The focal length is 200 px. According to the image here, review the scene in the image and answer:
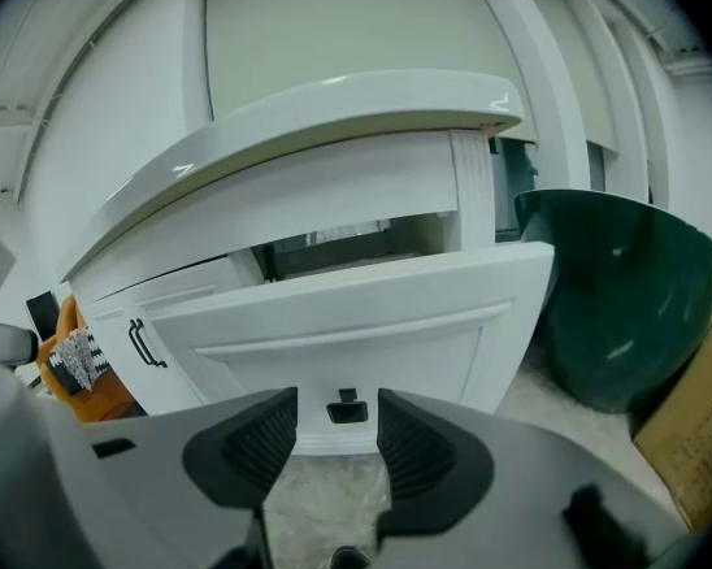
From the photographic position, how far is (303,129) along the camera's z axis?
0.488ft

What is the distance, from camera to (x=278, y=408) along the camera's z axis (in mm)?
83

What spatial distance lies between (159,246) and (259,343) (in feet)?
0.892

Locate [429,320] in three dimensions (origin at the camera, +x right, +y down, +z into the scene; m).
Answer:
(0.045, 0.022, 0.117)

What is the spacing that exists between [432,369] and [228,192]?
0.913ft

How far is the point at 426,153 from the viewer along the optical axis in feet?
0.624

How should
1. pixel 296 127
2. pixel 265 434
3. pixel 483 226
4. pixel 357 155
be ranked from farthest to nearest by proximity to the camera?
pixel 483 226, pixel 357 155, pixel 296 127, pixel 265 434

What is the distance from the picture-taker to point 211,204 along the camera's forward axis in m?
0.199

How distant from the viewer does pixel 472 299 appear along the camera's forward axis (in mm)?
116

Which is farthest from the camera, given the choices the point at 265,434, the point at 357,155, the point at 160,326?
the point at 357,155

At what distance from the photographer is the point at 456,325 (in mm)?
119

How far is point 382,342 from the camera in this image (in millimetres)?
120

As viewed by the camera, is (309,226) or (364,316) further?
(309,226)

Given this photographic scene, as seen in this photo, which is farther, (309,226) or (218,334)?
(309,226)

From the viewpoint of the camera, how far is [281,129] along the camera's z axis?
0.146 meters

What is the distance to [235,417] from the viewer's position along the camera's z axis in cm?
6.0

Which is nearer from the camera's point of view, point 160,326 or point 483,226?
point 160,326

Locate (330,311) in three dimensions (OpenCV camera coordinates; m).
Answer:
(-0.014, 0.015, 0.111)

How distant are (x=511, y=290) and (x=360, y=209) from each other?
0.533 ft

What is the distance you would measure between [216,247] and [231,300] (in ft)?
0.543

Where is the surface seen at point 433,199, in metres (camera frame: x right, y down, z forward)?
(0.088, -0.096, 0.209)

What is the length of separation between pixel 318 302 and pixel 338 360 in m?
0.045
